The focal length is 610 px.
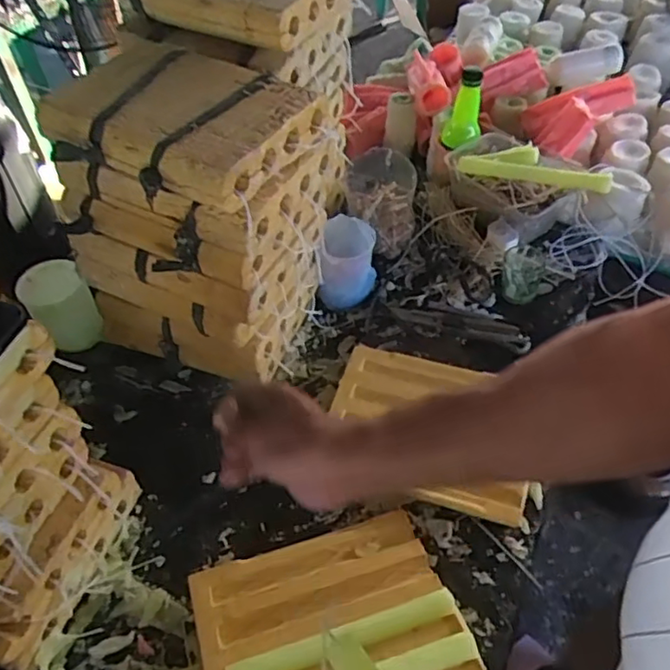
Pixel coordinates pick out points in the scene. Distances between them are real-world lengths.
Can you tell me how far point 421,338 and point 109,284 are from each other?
1.229 feet

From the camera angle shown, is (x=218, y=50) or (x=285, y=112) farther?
(x=218, y=50)

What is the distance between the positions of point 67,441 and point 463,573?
382mm

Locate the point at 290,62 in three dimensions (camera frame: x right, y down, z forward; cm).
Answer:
(-4.7, -28.8, 64.7)

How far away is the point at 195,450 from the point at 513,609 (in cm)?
36.1

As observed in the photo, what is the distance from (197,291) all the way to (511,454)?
1.139 feet

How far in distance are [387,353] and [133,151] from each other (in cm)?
35.9

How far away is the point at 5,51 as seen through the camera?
243.9 centimetres

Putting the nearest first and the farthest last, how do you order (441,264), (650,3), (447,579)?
1. (447,579)
2. (441,264)
3. (650,3)

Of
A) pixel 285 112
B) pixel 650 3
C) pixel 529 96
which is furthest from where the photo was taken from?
pixel 650 3

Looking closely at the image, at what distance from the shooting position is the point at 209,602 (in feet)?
1.805

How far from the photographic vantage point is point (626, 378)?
0.378 metres

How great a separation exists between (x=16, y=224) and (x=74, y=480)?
1.661 metres

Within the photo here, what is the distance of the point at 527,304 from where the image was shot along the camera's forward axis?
78.1 centimetres

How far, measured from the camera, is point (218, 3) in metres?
0.641

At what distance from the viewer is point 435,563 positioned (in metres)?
0.591

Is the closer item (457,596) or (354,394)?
(457,596)

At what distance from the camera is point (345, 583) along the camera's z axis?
55.6 centimetres

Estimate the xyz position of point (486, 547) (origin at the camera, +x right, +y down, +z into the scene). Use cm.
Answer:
(14.8, 20.7, 59.5)

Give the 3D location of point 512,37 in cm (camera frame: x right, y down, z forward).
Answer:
(32.8, -55.1, 113.5)

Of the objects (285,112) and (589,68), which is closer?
(285,112)

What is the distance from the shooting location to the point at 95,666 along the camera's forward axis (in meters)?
0.546

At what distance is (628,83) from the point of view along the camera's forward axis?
91.2 centimetres
